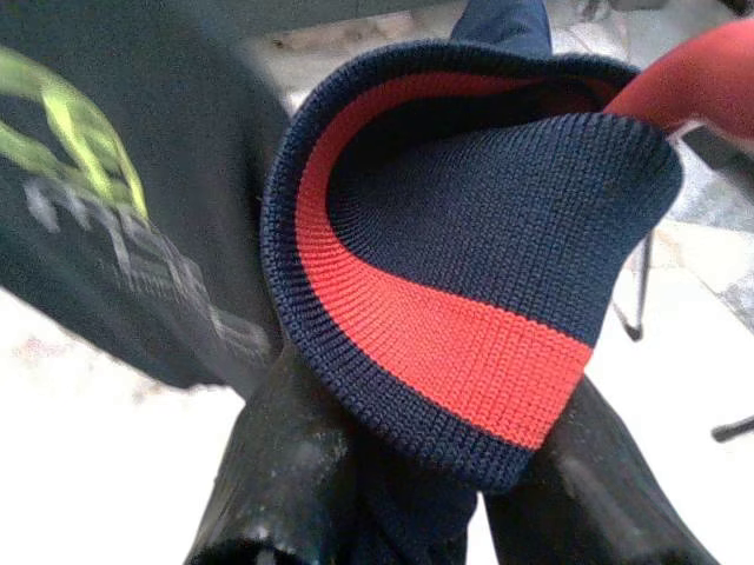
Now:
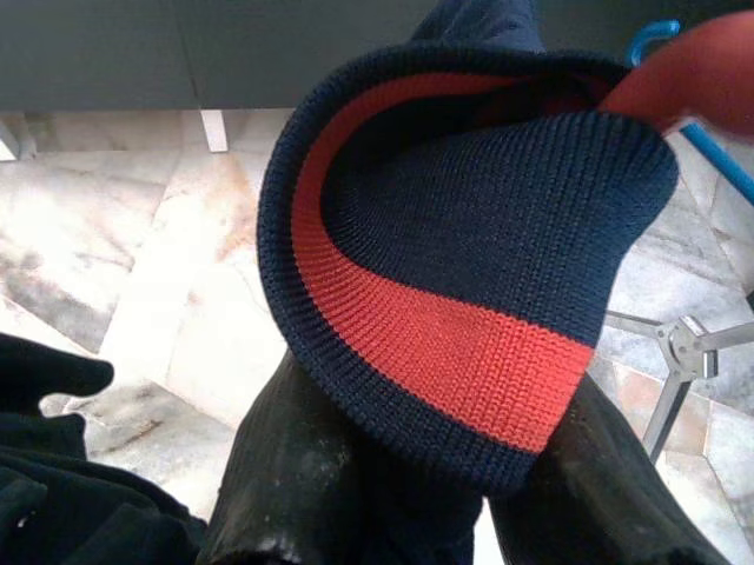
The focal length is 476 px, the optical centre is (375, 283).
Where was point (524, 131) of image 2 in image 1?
on the gripper
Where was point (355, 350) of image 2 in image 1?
moved
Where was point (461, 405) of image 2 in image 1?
moved
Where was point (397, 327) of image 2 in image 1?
moved
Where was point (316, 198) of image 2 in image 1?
on the gripper
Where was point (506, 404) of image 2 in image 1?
moved
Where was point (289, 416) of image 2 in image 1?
on the gripper
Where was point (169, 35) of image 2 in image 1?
out of view
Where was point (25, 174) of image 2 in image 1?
out of view
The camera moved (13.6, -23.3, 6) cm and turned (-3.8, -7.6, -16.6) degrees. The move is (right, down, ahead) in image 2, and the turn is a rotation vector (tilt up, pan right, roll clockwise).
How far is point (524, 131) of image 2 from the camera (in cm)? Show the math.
Match in image 1: it moves with the camera, so can't triangulate
Depth by eye ≈ 6.1 cm
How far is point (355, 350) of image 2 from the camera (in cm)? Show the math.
Match in image 1: it moved, so can't triangulate
Depth by eye ≈ 6.1 cm
